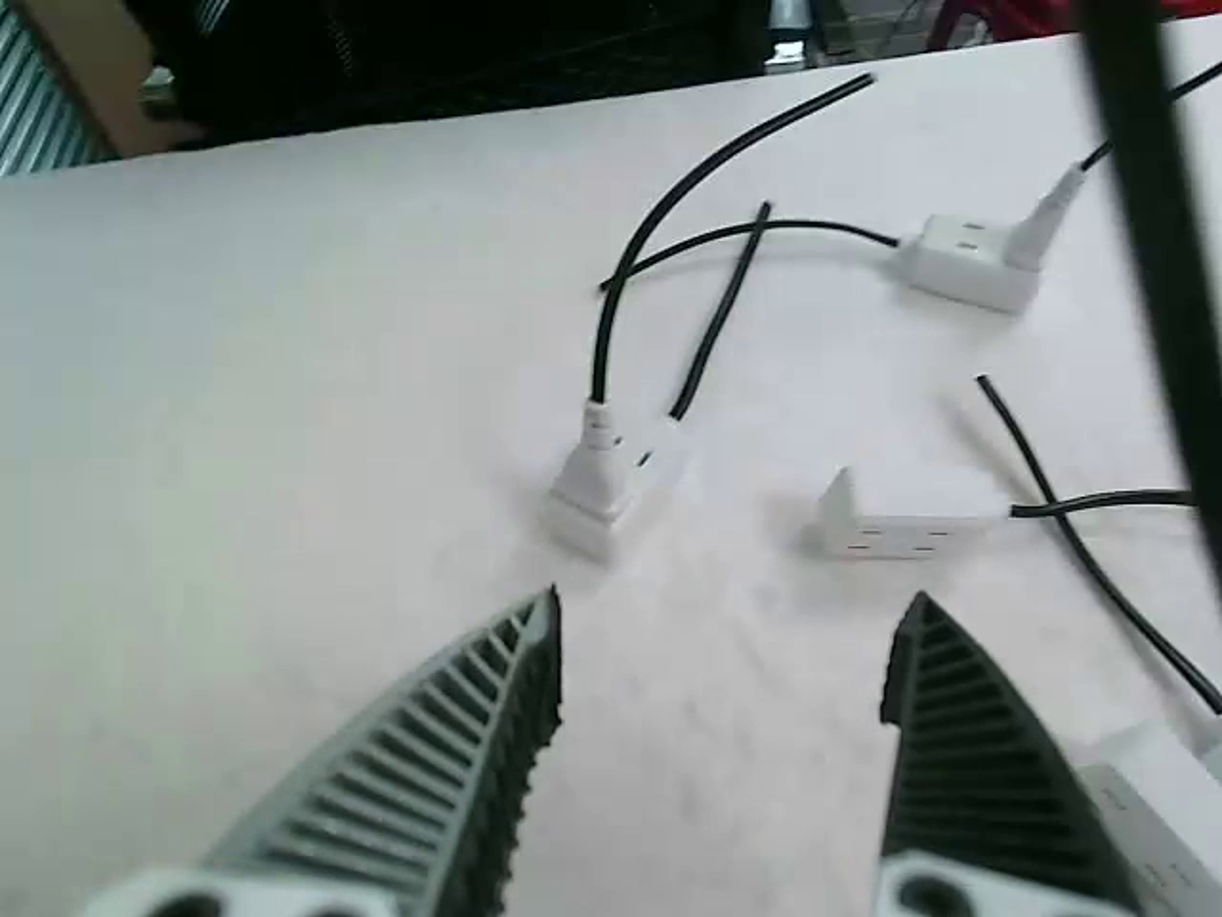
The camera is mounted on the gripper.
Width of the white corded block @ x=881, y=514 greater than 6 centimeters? No.
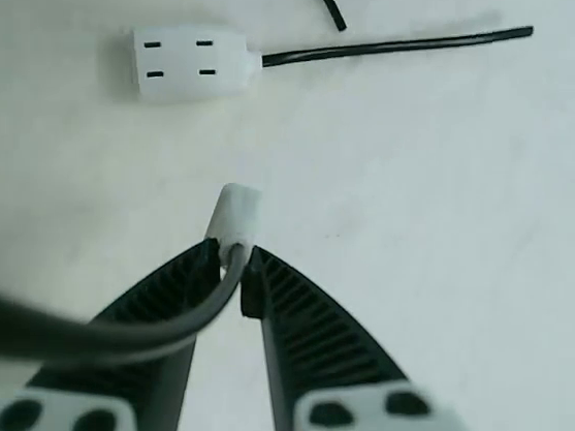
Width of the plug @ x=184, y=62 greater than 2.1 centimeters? Yes.
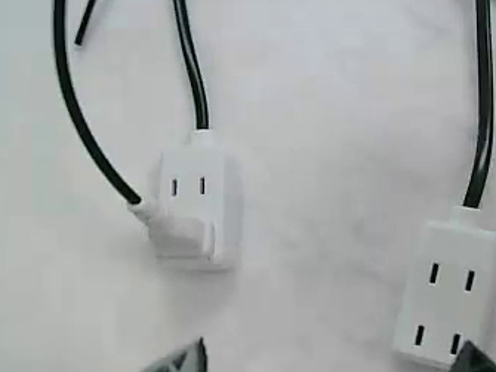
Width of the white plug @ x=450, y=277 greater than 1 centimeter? Yes.
